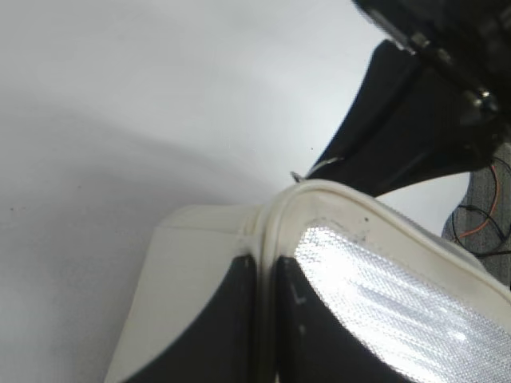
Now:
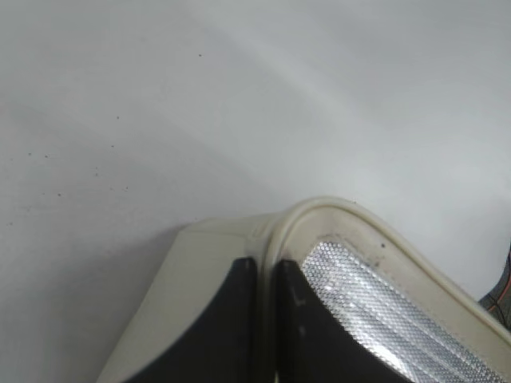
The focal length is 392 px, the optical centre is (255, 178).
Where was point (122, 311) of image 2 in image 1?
[102, 317]
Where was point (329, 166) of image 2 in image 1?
[276, 126]
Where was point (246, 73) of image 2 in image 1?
[169, 53]
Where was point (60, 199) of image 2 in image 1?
[9, 225]
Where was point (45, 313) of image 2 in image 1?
[26, 339]
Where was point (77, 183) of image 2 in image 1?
[22, 206]
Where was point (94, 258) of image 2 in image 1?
[60, 273]
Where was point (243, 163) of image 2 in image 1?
[188, 144]
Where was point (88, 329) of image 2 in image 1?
[73, 343]
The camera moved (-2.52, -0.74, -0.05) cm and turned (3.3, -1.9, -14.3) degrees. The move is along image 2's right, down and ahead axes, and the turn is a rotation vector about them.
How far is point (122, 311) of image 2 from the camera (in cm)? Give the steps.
Same point in image 1: (102, 317)
Lens distortion: small
With the camera's turn undone = (102, 317) rotated by (-3.3, 1.9, 14.3) degrees = (82, 299)
Shift in x = 82 - 122 = -40 px
Pixels from centre = 82 - 255 = -173 px
Depth = (focal length * move right - pixels from centre * move ahead) / shift = (392 * (-2.52) - (-173) * (-0.05)) / (-40) = (-987.84 - 8.65) / (-40) = -996.49 / (-40) = 24.9 cm
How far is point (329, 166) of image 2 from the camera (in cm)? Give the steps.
Same point in image 1: (276, 126)
Lens distortion: small
With the camera's turn undone = (276, 126) rotated by (-3.3, 1.9, 14.3) degrees = (298, 157)
Shift in x = 298 - 329 = -31 px
Pixels from centre = 298 - 255 = 43 px
Depth = (focal length * move right - pixels from centre * move ahead) / shift = (392 * (-2.52) - 43 * (-0.05)) / (-31) = (-987.84 - (-2.15)) / (-31) = -985.69 / (-31) = 31.8 cm
